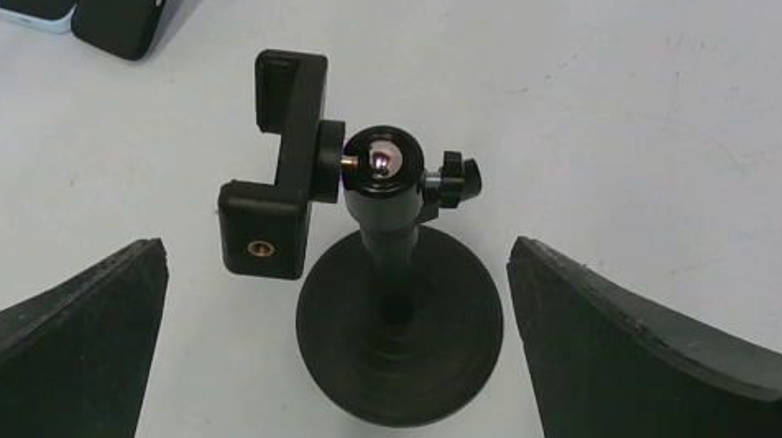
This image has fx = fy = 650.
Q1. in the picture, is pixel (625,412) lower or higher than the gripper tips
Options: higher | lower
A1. lower

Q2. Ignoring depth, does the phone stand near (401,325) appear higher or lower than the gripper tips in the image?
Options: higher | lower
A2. lower

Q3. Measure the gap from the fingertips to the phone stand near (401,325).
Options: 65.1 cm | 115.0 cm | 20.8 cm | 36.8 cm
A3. 20.8 cm

